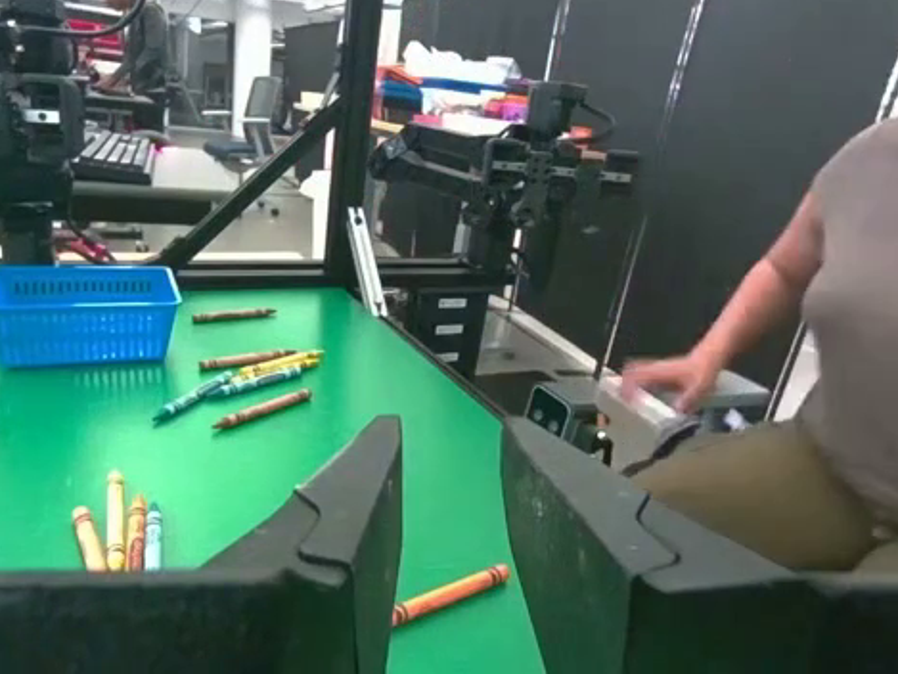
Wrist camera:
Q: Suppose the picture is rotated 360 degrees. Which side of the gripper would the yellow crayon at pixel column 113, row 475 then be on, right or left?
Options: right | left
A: left
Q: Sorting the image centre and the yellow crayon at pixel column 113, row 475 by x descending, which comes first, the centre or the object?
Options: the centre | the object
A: the centre
